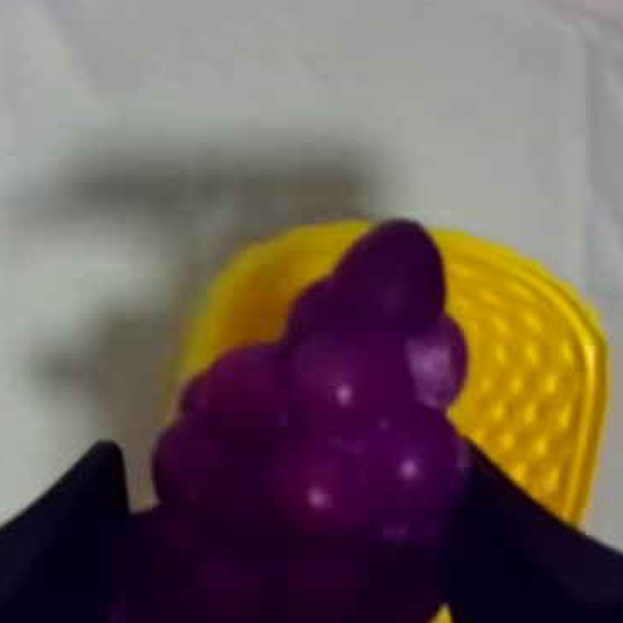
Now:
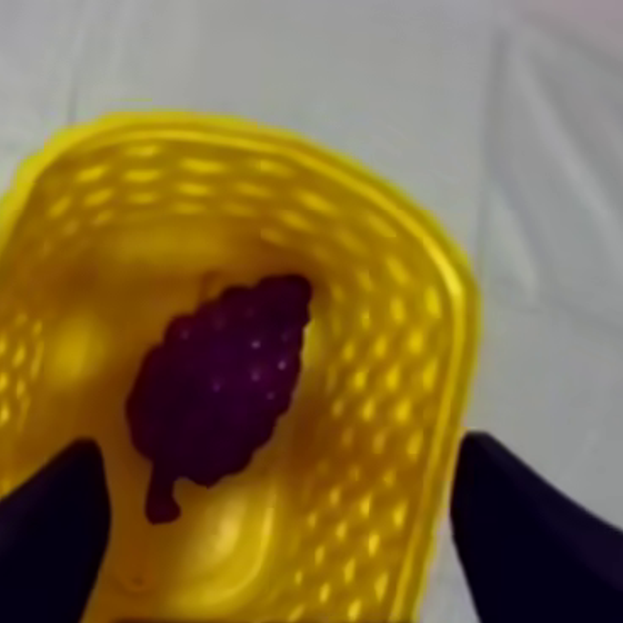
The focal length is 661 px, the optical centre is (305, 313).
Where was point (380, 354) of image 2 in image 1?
[516, 390]
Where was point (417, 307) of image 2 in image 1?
[551, 353]
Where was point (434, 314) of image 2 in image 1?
[567, 361]
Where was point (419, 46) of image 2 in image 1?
[521, 67]
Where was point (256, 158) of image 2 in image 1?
hidden
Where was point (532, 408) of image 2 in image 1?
out of view
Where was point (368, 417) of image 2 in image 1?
[508, 445]
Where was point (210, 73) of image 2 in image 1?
[331, 119]
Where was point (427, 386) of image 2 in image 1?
[562, 425]
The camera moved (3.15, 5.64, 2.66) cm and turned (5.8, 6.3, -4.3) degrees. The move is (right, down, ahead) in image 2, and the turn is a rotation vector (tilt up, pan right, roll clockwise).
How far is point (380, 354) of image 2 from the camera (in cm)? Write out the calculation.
Match in image 1: (516, 390)
Lens distortion: too large to triangulate
Depth ≈ 28.2 cm
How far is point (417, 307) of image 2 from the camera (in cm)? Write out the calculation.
Match in image 1: (551, 353)
Lens distortion: too large to triangulate
Depth ≈ 26.1 cm
